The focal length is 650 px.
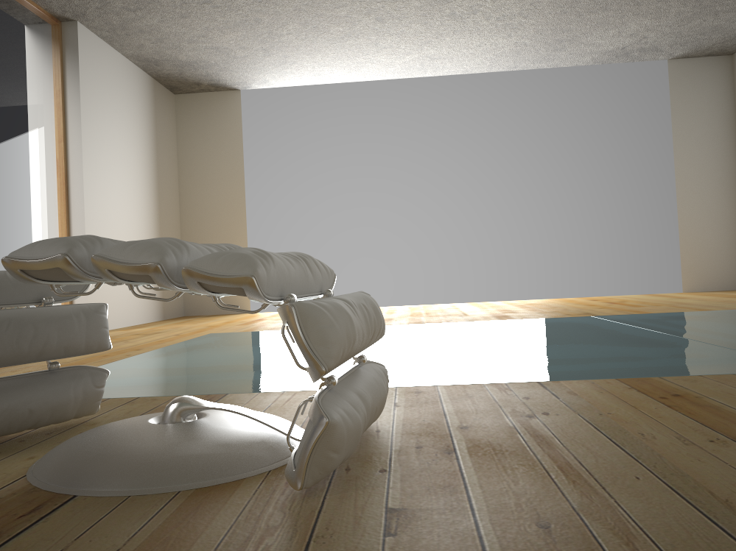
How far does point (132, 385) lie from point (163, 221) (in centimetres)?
466

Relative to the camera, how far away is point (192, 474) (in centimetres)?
110

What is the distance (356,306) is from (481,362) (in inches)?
48.6

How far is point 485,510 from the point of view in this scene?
3.03 feet

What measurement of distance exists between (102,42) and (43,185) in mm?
1499

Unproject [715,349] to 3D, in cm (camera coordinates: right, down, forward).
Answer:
(127, 27, 241)

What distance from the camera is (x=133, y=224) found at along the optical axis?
5938 millimetres

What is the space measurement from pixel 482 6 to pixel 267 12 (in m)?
1.71

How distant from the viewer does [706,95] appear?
267 inches

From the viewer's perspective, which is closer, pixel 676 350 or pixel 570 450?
pixel 570 450

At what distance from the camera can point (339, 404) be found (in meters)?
1.09

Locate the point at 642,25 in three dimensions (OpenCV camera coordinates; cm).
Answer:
(244, -223, 577)

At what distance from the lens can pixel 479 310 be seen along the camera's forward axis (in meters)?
5.47

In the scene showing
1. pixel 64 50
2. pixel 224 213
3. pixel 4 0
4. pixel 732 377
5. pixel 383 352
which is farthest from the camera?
pixel 224 213

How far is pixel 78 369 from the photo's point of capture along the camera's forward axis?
5.40 feet

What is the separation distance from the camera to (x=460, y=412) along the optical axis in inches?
61.6

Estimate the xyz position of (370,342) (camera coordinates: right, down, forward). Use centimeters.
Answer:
(0, 14, 134)

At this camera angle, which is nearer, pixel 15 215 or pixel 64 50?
pixel 15 215

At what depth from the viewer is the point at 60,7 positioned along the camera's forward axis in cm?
479

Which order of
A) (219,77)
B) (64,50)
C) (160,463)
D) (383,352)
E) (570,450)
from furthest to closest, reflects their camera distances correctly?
(219,77) → (64,50) → (383,352) → (570,450) → (160,463)

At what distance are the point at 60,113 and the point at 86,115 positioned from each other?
19cm

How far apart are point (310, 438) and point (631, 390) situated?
1070 millimetres

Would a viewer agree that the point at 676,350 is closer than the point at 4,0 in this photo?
Yes
